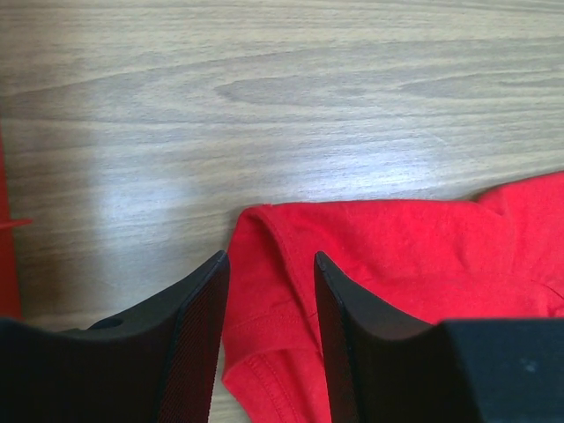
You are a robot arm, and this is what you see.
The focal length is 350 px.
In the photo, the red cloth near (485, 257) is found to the right of the gripper.
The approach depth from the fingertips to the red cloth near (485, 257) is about 4.5 centimetres.
